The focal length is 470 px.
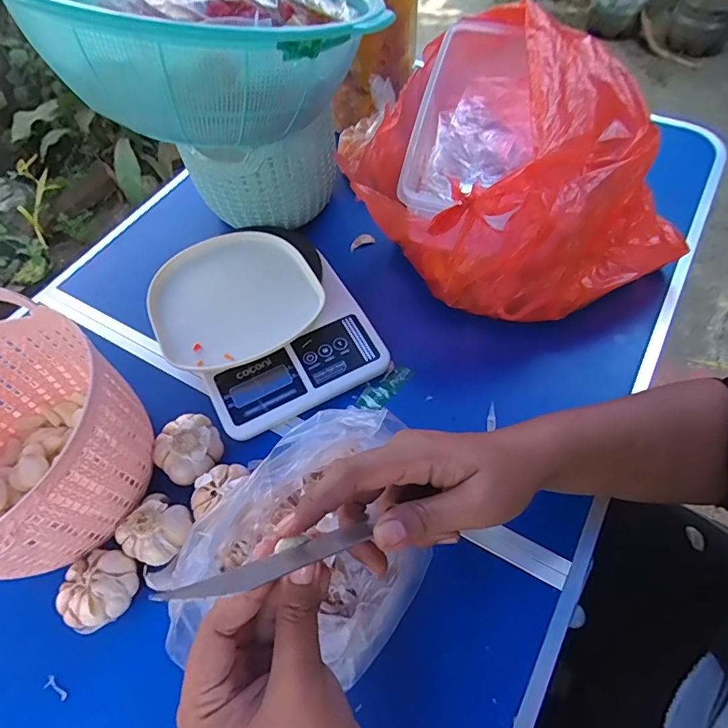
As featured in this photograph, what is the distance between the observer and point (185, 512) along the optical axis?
0.37m

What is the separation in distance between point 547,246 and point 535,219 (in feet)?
0.10

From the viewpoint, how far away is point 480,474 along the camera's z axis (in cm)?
25.1

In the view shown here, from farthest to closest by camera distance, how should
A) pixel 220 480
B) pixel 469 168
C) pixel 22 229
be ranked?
1. pixel 22 229
2. pixel 469 168
3. pixel 220 480

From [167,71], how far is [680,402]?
42.0 cm

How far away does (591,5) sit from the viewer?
6.222 feet

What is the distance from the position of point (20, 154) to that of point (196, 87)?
1.47 meters

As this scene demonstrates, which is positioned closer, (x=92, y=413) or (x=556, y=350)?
(x=92, y=413)

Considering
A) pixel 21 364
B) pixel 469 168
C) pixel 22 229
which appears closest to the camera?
pixel 21 364

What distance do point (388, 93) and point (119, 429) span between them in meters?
0.46

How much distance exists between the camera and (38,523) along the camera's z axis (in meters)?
0.29

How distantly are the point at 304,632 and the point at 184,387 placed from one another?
28.6 centimetres

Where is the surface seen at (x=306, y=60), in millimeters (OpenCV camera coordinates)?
(-42, -223, 352)

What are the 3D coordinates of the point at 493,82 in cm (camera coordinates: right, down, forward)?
(13.6, -29.4, 49.4)

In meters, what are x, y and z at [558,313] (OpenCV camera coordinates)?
(0.181, -0.047, 0.437)

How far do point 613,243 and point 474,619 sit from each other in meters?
0.34

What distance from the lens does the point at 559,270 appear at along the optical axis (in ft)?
1.33

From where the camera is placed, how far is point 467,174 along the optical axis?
48.6cm

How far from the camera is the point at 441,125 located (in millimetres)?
500

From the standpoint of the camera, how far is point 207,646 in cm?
21.8

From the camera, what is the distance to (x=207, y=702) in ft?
0.70

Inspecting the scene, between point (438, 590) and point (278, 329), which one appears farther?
point (278, 329)
